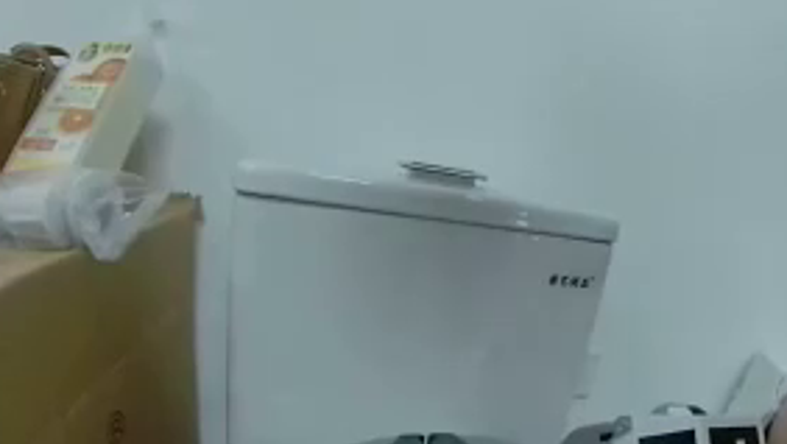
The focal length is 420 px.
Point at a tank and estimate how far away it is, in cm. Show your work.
Location: (414, 297)
Edges: (230, 316), (593, 330)
Apparent span = √((593 - 230)² + (330 - 316)²) = 363 px
True span ≈ 33.8 cm
Distance = focal length · true span / apparent span = 420 · 33.8 / 363 = 39.1 cm
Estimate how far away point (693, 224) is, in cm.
63.0
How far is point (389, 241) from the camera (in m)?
0.34
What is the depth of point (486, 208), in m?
0.35
